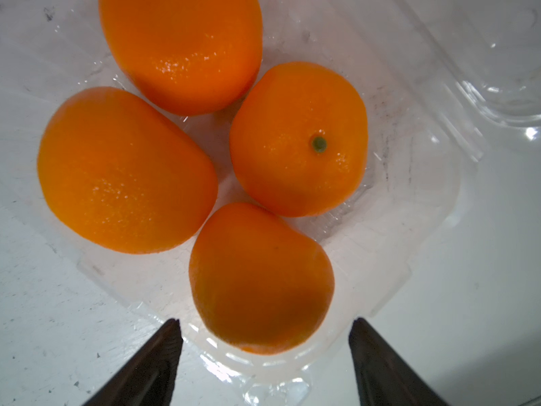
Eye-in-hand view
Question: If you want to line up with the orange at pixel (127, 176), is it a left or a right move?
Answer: Confirmed: left.

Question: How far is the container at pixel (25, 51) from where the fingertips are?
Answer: Around 209 mm to the container at pixel (25, 51).

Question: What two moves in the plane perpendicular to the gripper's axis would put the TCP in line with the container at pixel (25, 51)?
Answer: The gripper should go 152 mm left and 102 mm up.

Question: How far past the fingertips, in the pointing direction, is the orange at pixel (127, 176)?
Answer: The orange at pixel (127, 176) is 18 mm ahead.

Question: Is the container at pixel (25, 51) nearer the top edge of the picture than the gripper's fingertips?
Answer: Yes.

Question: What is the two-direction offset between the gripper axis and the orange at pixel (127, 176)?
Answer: In the end effector's frame, pointing the fingers straight at the orange at pixel (127, 176) calls for a shift of 54 mm left and 57 mm up.

